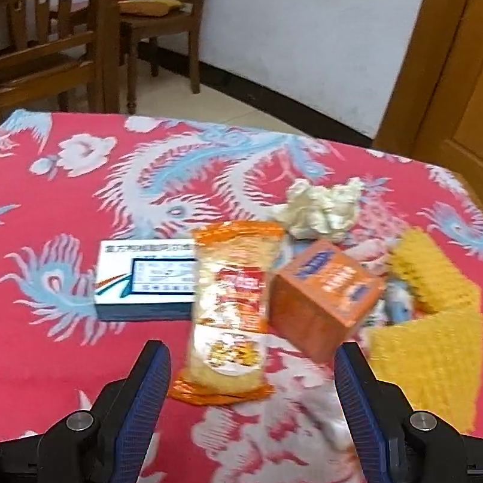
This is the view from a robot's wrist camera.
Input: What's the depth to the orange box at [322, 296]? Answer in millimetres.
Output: 186 mm
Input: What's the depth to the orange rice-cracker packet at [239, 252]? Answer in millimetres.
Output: 198 mm
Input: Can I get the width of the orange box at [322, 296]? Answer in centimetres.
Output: 5.0 cm
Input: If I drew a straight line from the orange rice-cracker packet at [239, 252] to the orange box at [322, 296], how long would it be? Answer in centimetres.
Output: 5.0 cm
